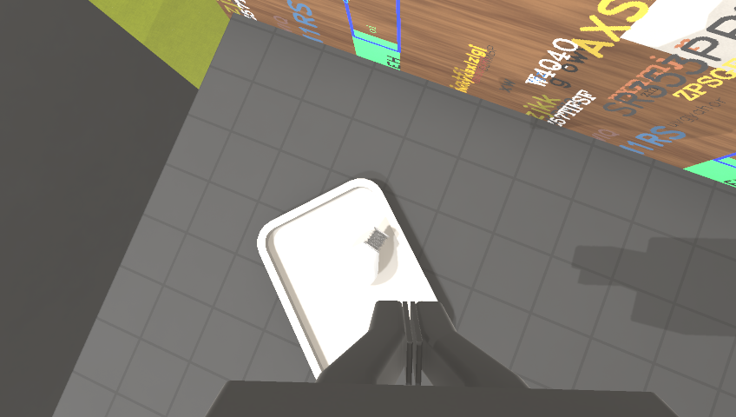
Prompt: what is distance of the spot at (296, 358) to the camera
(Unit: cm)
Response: Roughly 31.0 cm.

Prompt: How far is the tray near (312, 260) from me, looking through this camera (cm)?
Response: Roughly 31.5 cm.

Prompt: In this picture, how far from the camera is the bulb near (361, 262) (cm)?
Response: Roughly 28.2 cm.

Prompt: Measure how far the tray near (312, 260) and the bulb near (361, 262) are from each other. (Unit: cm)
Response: Roughly 5.0 cm.

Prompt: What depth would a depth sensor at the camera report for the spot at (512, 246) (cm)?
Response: Roughly 30.6 cm.

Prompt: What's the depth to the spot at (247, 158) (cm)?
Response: Roughly 33.1 cm.

